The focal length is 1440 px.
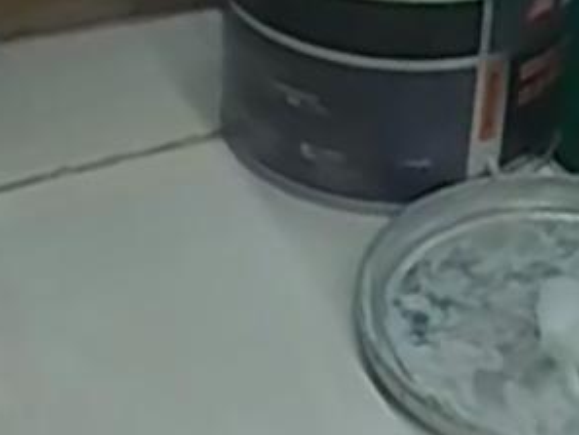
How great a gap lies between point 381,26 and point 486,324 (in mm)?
101

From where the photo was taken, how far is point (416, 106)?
478 millimetres

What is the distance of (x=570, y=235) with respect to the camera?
492 millimetres

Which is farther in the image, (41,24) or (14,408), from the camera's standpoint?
(41,24)

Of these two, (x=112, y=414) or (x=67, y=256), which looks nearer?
(x=112, y=414)

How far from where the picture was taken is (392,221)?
48.8cm

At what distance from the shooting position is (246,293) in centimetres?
46.1

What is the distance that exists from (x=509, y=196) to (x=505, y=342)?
0.070m

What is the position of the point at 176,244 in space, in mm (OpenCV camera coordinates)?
(-37, 9, 485)

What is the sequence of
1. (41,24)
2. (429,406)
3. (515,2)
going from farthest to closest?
(41,24), (515,2), (429,406)

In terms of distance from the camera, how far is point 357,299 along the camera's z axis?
0.454 m

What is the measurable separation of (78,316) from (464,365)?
122mm

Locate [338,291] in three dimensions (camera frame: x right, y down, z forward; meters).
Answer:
(0.016, 0.024, 0.462)

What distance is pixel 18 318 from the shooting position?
46.6 cm

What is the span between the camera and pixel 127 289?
0.464 metres

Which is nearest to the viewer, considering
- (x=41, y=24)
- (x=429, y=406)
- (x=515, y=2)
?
(x=429, y=406)

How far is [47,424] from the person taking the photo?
1.390 ft

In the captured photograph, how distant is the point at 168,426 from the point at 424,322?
8.9 cm

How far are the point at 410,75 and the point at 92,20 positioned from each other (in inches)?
6.50

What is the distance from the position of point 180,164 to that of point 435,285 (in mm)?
109

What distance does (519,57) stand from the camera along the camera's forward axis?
482 mm

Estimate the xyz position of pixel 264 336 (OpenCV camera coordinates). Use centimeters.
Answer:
(-0.8, 3.7, 44.8)
